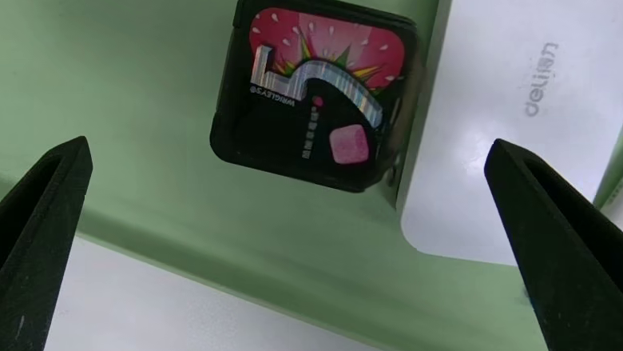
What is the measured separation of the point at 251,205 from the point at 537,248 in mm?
127

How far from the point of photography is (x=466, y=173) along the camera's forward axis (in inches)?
7.05

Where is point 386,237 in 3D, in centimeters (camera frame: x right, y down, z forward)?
(3.0, 2.5, 21.6)

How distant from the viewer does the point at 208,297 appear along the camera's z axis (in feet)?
0.73

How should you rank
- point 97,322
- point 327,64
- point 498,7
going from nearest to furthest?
1. point 327,64
2. point 498,7
3. point 97,322

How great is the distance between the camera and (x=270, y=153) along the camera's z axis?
0.12 m

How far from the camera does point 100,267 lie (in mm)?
219

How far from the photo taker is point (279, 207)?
0.21 metres

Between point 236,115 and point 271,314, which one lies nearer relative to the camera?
point 236,115

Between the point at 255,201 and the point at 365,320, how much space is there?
70 mm

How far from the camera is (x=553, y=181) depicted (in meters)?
0.11

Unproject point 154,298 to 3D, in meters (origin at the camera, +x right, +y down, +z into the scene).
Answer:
(-0.070, 0.055, 0.224)

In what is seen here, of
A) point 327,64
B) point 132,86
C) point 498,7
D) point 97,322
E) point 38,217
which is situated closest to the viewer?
point 38,217

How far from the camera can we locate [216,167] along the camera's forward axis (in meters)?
0.21

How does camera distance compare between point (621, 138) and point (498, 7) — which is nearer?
point (498, 7)

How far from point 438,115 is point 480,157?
20 mm

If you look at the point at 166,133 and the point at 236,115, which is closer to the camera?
the point at 236,115

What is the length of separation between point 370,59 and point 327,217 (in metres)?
0.10

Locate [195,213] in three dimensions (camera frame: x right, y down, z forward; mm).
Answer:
(-48, 16, 211)

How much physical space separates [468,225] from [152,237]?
124 millimetres

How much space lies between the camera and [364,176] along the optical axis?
12.6cm

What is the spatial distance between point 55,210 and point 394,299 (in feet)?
0.54

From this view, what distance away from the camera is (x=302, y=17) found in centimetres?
11.4
